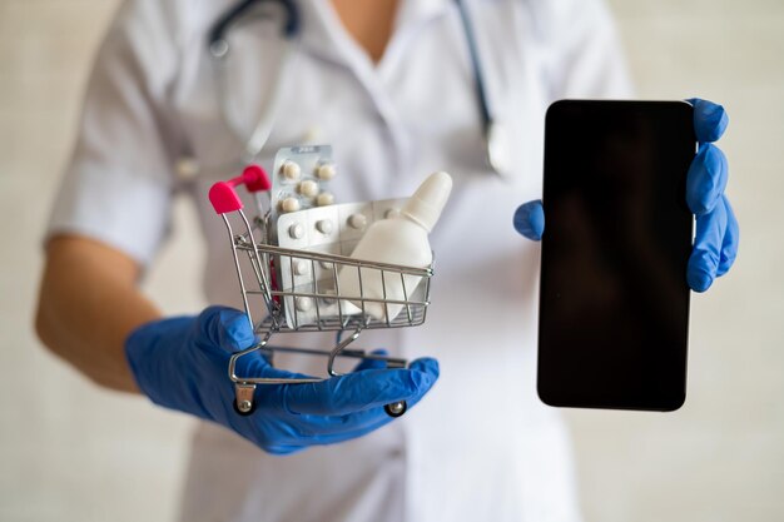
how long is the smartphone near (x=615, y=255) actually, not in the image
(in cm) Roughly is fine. 17 centimetres
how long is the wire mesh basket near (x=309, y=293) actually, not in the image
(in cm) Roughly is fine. 13 centimetres
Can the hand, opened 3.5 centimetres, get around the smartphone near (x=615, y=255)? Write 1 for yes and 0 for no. 0
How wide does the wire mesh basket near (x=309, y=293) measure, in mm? 92 millimetres
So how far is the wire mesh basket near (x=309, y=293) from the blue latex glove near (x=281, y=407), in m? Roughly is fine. 0.07 metres
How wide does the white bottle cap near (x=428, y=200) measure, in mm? 16 millimetres
